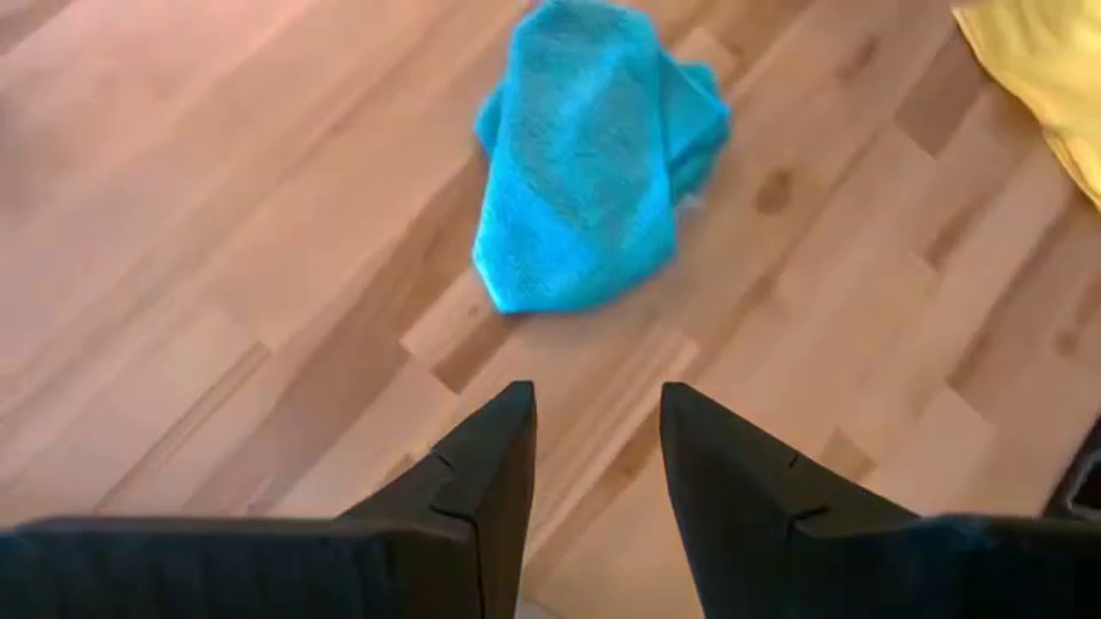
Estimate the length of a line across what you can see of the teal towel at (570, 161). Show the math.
True size ≈ 12.3 cm
Opposite edges: (476, 122), (673, 205)
Apparent size = √((673 - 476)² + (205 - 122)²) = 214 px
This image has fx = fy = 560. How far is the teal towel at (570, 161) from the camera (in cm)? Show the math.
Depth = focal length · true size / apparent size = 560 · 12.3 / 214 = 32.2 cm
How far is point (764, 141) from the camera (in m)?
0.356
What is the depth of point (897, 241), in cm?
35.8
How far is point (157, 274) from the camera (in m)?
0.297
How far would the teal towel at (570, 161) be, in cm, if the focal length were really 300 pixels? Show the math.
Depth = focal length · true size / apparent size = 300 · 12.3 / 214 = 17.2 cm
